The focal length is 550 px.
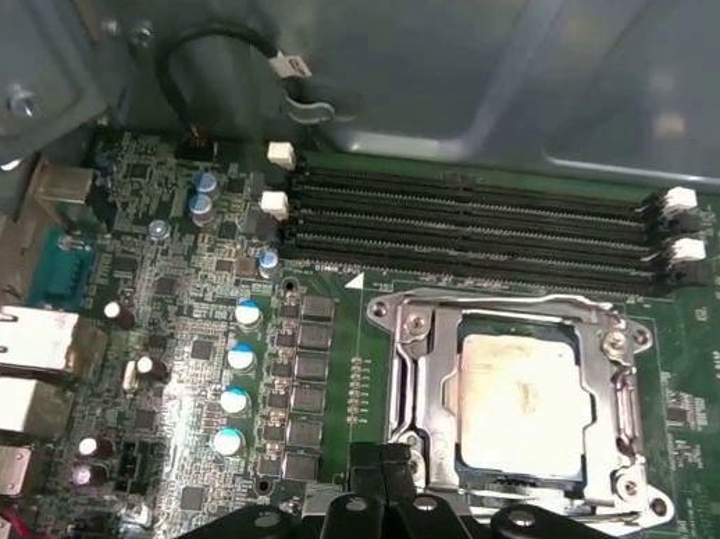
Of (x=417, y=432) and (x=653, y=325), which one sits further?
(x=653, y=325)

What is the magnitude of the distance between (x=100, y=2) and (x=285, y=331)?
113 millimetres

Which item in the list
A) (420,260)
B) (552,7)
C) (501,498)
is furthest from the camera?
(420,260)

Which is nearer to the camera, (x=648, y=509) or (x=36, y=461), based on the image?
(x=36, y=461)

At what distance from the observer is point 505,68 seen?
0.172 metres

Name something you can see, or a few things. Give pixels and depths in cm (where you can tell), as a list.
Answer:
- grey case wall [457,28]: 15.9 cm
- thin metal locking lever [499,302]: 19.8 cm
- black cable [220,32]
- silvery cpu cover [419,382]: 18.2 cm

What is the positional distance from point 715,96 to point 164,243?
189 millimetres

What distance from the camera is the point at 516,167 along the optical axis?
0.720 ft

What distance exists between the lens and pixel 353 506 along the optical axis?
0.114 meters

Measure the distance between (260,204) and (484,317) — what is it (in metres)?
0.091

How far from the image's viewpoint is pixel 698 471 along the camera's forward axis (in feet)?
0.612

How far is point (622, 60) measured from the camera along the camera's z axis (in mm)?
163

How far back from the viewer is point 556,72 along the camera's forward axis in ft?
0.558

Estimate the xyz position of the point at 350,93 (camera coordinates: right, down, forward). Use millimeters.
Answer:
(-3, -62, 192)

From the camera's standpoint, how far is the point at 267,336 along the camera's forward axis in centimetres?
18.8

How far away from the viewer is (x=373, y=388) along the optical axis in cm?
18.5

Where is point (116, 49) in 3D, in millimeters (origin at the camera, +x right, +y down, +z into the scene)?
(-71, -64, 156)

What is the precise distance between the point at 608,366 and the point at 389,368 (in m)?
0.074
